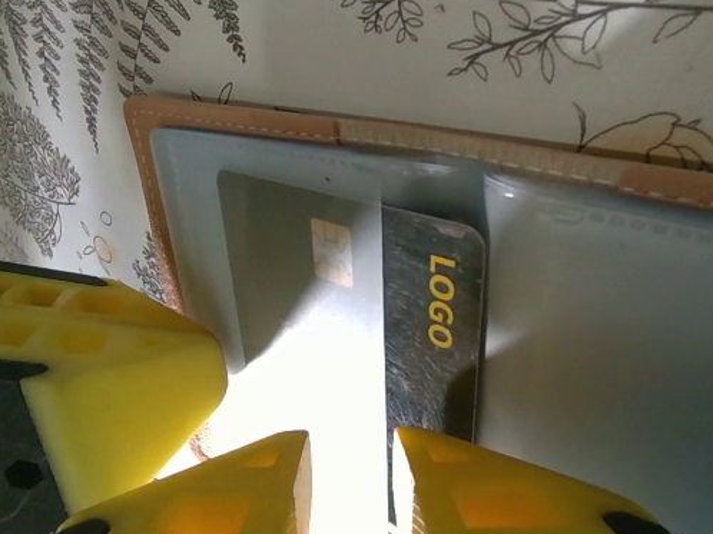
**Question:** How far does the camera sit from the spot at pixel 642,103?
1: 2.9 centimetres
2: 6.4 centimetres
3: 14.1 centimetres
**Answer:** 2

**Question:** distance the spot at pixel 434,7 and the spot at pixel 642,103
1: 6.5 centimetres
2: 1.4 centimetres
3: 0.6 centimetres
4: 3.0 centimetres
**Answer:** 4

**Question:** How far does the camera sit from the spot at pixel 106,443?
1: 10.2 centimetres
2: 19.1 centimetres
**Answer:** 1

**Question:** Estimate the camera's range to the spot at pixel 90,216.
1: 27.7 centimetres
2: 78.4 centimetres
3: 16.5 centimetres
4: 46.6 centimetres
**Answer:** 3

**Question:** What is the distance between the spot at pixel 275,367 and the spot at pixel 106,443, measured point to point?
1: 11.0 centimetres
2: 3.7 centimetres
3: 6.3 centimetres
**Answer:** 2

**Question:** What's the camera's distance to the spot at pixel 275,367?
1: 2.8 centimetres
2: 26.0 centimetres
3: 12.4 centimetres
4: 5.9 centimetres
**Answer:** 3

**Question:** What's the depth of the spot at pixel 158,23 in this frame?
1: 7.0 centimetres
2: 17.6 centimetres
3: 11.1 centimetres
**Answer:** 3

